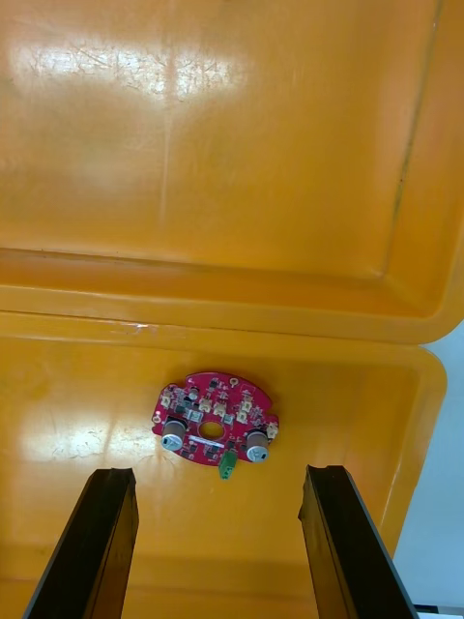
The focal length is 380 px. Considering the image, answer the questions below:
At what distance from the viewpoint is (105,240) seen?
0.833 feet

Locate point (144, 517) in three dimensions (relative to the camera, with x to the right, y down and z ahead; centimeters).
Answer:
(-6.8, 18.8, 32.6)

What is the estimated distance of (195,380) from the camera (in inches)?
10.66

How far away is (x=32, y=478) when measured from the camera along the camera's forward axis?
31.3 centimetres

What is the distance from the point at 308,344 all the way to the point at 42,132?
0.677 feet

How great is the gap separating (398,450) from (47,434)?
256mm

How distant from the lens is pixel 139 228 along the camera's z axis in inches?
9.91

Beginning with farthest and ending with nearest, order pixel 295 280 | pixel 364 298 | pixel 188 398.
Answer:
pixel 188 398
pixel 295 280
pixel 364 298

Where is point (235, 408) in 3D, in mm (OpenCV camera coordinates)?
(9, 78, 275)

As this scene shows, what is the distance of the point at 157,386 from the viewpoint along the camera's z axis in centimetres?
28.5

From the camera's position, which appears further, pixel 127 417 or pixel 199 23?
pixel 127 417

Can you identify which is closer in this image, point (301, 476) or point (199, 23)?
point (199, 23)

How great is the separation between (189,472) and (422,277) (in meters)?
0.23

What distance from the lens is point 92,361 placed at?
28.0 centimetres

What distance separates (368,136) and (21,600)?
0.47 meters

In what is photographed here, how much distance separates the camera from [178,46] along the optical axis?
0.22 m

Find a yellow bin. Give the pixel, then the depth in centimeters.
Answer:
[97,435], 29.9 centimeters

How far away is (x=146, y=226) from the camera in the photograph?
25.2 cm
